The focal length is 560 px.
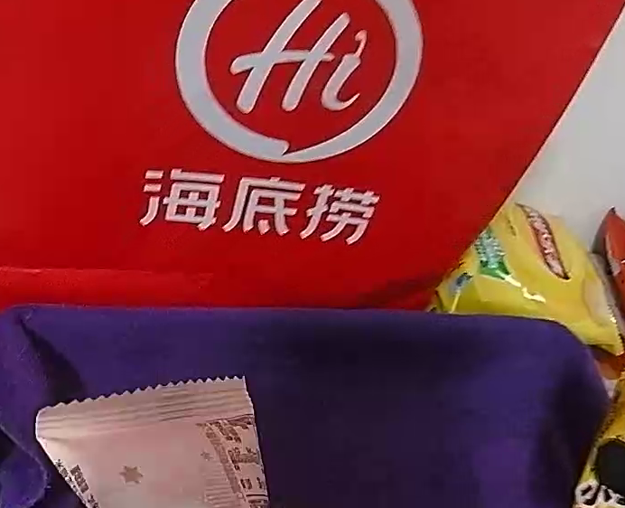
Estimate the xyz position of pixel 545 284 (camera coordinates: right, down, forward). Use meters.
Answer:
(0.156, 0.013, 0.348)

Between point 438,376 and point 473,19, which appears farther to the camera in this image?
point 438,376

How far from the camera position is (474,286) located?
316 mm

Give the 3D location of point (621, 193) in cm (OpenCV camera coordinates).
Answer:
(29.2, -7.0, 46.4)

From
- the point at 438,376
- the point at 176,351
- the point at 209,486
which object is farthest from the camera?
the point at 438,376

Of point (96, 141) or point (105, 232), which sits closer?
point (96, 141)

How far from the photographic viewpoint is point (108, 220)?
0.204 m

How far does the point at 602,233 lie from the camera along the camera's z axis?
0.491 meters

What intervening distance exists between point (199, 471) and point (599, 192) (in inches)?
18.17

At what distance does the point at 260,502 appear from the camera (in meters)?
0.104

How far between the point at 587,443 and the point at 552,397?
3.6 cm

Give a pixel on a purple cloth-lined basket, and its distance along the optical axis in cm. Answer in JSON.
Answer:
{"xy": [379, 429], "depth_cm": 26.1}

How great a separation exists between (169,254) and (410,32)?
12.9cm

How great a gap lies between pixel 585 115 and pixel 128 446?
15.97 inches

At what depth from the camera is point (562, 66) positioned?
0.197 metres

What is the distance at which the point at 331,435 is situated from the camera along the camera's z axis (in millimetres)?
250

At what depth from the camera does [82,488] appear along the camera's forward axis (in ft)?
0.305

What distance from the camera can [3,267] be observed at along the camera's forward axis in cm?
20.4
